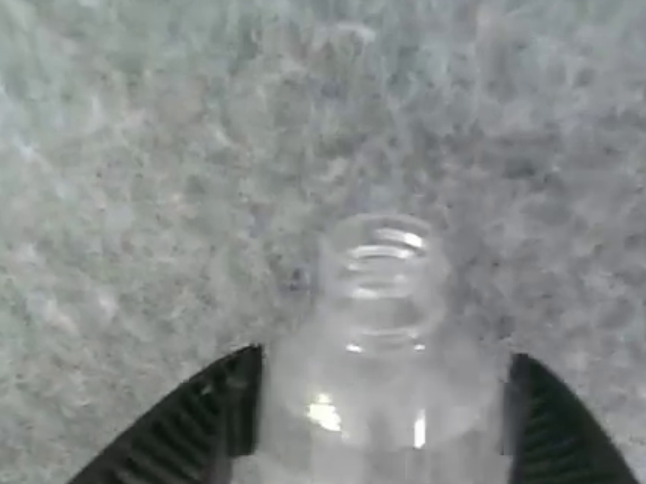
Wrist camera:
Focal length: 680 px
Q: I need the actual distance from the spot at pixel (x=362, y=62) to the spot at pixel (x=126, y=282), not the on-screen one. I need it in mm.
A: 62mm
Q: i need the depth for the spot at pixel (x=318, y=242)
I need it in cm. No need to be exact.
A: 12cm
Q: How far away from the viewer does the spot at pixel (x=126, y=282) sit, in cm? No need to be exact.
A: 13cm
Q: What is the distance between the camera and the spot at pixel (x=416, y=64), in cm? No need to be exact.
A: 11cm
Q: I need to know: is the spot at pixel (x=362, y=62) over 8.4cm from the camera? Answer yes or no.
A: yes
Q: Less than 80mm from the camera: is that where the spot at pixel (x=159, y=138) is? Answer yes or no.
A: no
